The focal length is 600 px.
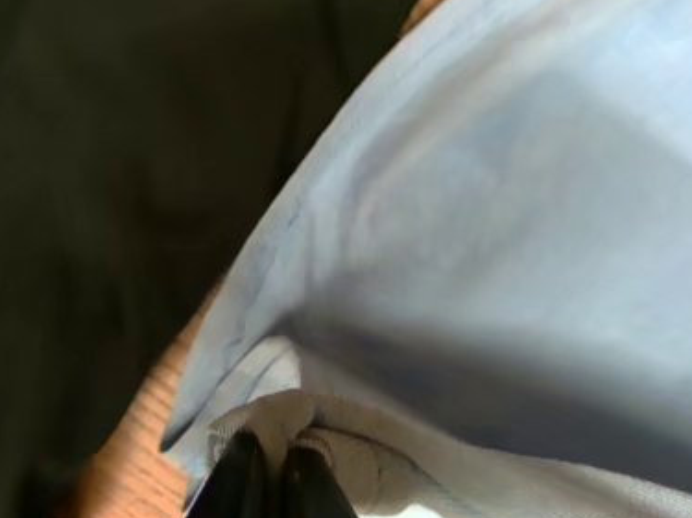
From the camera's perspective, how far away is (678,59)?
193mm

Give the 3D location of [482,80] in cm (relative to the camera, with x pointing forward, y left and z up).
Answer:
(19.8, -4.3, 5.8)

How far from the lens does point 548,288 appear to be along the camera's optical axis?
0.21 meters

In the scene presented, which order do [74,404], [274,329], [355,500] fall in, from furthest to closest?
1. [274,329]
2. [74,404]
3. [355,500]

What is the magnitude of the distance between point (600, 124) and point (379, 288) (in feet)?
0.29

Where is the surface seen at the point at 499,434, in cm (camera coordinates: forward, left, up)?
(21.7, -5.3, -6.1)

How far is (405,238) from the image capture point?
0.21 m

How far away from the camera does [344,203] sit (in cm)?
20.8

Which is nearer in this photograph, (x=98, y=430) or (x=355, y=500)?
(x=355, y=500)

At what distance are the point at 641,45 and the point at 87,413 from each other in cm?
21.2

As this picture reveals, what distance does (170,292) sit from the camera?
19.0 centimetres

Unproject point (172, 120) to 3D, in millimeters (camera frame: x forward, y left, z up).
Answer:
(192, 57, 46)

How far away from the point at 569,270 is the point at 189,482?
166mm

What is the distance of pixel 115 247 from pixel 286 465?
0.13 m

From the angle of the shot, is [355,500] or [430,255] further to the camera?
[430,255]

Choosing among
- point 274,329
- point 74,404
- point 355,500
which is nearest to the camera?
point 355,500

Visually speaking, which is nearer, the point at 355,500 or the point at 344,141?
the point at 355,500

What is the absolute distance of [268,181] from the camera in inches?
7.71

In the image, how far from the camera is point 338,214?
0.21m

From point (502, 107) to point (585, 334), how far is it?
81 millimetres

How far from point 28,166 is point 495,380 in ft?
0.59

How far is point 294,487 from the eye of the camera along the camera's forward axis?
7.5 centimetres

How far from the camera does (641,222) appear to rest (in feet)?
0.67
